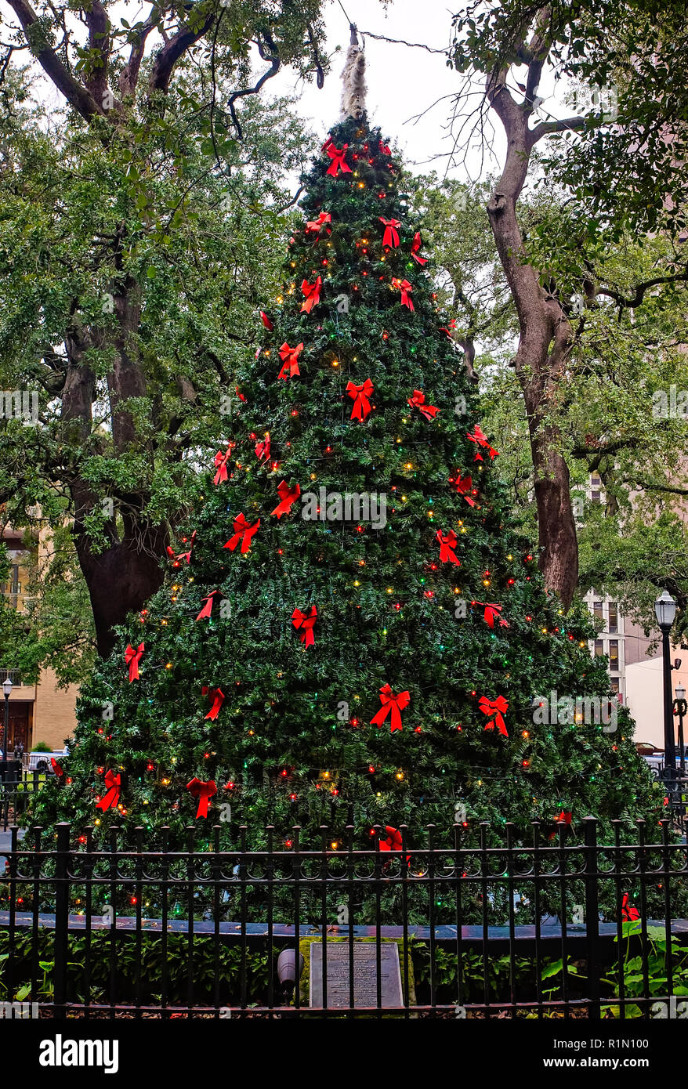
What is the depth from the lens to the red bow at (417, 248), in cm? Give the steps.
Opposite edges: (413, 235), (423, 266)
Real size parallel to the image plane: about 28.7 cm
Size in pixels = sqrt((423 - 413)^2 + (266 - 235)^2) = 33 px
Focal length: about 880 px
Depth = focal length * real size / size in pixels = 880 * 28.7 / 33 = 765.3 cm
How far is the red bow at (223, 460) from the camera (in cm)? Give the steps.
Opposite edges: (229, 442), (221, 482)
Real size parallel to the image plane: about 35.8 cm
Size in pixels = sqrt((229 - 221)^2 + (482 - 442)^2) = 41 px
Depth = focal length * real size / size in pixels = 880 * 35.8 / 41 = 768.4 cm
